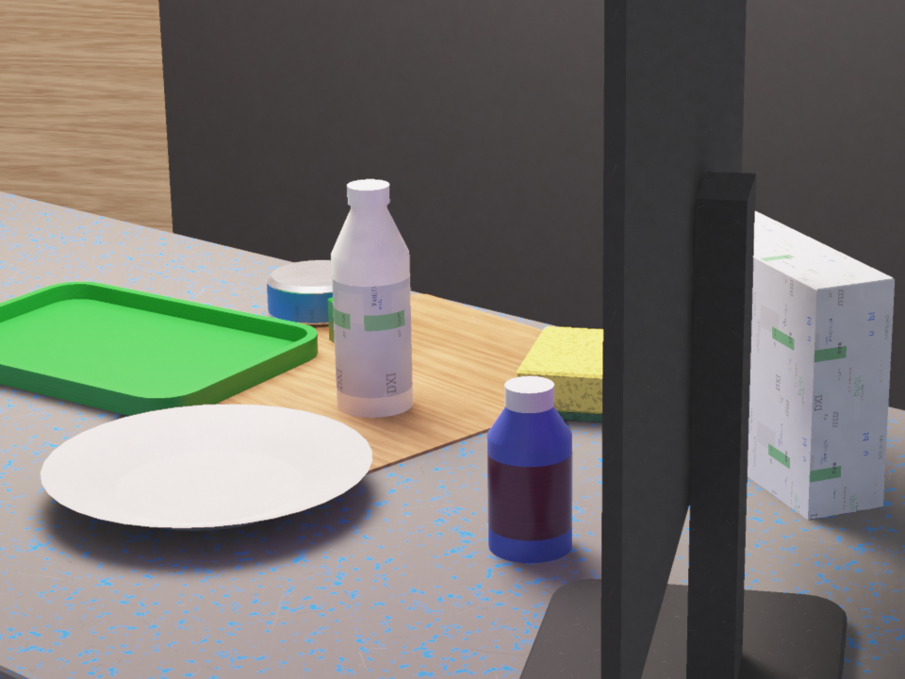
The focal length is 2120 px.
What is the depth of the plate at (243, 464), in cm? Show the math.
Actual size ≈ 21.7 cm
Edge pixels: (42, 478), (372, 456)
Apparent size = √((372 - 42)² + (478 - 456)²) = 331 px
Depth = focal length · actual size / apparent size = 2120 · 21.7 / 331 = 139.0 cm
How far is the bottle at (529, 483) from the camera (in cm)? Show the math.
Actual size ≈ 11.4 cm
Edge pixels: (529, 376), (529, 562)
Apparent size = 562 - 376 = 186 px
Depth = focal length · actual size / apparent size = 2120 · 11.4 / 186 = 129.9 cm
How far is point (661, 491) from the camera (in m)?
0.958
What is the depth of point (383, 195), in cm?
150.5
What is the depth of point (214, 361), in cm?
165.5
